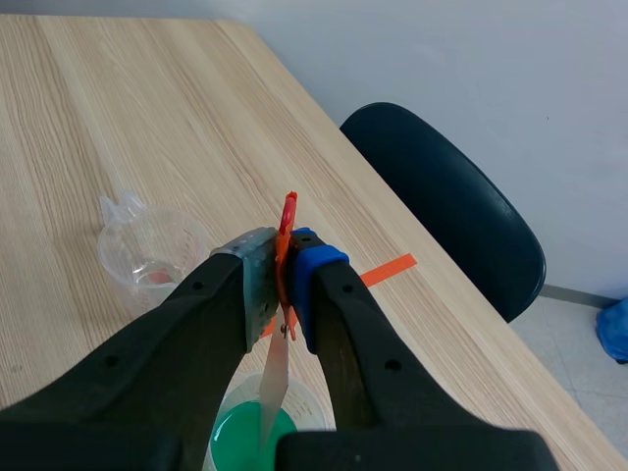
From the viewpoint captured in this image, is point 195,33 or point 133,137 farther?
point 195,33

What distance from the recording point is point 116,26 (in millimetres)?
679

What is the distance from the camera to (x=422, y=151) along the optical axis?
64.3 cm

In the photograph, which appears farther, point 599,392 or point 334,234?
point 599,392

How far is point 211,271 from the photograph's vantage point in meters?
0.10

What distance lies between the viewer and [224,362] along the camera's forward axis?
9.7 cm

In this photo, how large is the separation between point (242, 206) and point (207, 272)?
43.2cm

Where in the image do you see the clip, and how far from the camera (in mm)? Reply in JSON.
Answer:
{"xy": [287, 234], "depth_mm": 125}

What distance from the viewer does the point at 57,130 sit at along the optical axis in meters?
0.50

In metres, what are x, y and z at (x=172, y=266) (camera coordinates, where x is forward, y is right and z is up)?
(0.432, -0.167, -0.037)

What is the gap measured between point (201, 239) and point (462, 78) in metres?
0.76

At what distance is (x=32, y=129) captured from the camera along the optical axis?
0.49 m

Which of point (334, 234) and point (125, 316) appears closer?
point (125, 316)

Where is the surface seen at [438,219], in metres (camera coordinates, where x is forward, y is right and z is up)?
(0.623, 0.192, 0.023)

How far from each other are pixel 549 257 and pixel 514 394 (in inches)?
45.50

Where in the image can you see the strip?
[275,378]

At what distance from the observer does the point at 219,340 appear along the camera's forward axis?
0.09m

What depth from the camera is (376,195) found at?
613 millimetres

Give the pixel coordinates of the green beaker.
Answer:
(251, 436)

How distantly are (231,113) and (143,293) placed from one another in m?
0.37
